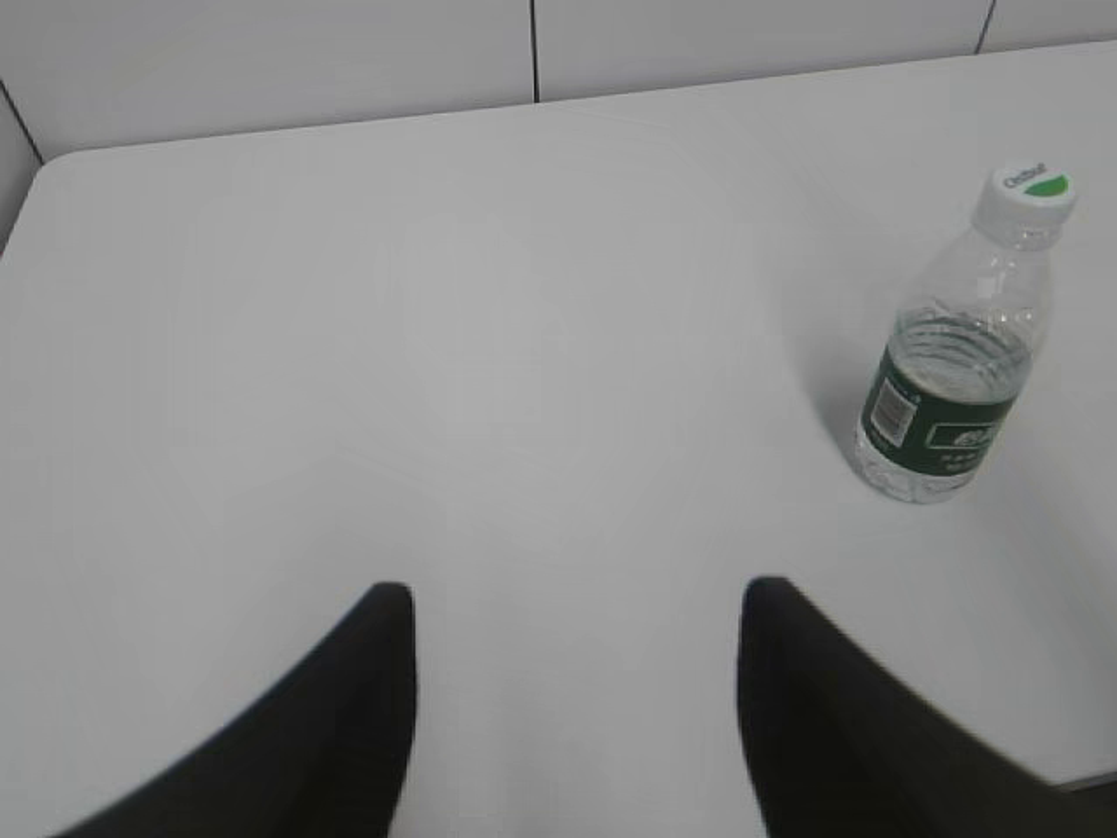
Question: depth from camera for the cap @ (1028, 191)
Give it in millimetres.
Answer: 337 mm.

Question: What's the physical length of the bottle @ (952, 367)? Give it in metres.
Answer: 0.16 m.

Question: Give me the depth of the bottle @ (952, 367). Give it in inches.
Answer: 14 in.

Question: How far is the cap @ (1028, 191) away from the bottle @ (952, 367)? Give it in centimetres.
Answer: 8 cm.

